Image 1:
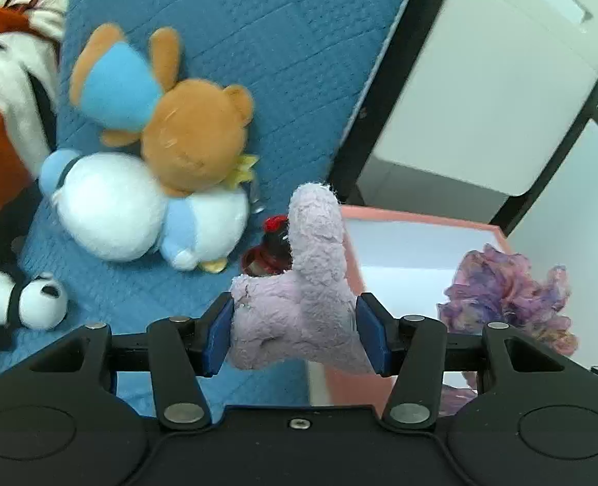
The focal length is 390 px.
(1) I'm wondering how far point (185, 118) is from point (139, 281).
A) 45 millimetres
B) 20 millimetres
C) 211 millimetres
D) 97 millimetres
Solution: C)
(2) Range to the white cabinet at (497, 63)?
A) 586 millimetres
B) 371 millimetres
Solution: B)
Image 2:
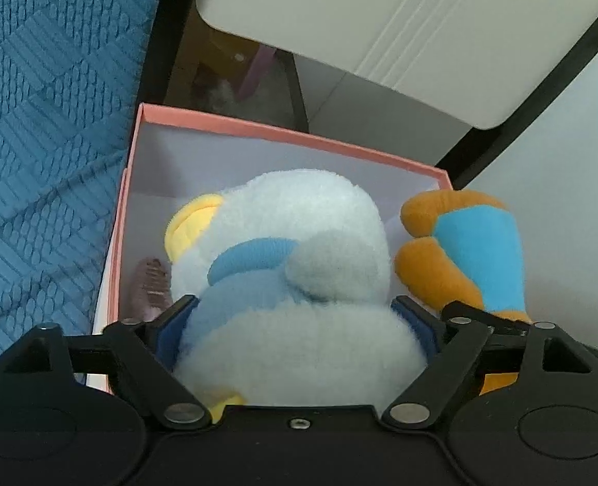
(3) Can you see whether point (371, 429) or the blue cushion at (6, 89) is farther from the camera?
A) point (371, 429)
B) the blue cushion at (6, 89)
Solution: B)
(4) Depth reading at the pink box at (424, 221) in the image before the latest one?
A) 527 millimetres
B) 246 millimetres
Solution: A)
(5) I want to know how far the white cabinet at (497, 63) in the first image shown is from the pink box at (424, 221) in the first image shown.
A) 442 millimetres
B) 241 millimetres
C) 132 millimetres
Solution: B)
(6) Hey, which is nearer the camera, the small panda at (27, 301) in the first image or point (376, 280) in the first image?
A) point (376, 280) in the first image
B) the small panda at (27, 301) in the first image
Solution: B)
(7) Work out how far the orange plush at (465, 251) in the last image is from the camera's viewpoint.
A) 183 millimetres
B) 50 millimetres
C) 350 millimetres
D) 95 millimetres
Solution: A)
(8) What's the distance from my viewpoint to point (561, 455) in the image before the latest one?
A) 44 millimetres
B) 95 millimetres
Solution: A)
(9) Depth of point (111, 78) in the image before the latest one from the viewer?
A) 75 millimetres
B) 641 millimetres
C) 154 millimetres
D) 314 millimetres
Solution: D)
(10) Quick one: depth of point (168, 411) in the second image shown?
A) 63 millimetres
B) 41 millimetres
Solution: A)
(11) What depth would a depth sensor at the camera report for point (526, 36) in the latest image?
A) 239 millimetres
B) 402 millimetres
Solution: A)
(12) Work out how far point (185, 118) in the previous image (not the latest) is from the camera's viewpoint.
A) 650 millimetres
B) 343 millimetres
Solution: B)
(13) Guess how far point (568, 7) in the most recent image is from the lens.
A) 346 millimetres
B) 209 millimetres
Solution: B)
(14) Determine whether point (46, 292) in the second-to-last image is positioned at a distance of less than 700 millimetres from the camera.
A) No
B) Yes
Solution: B)
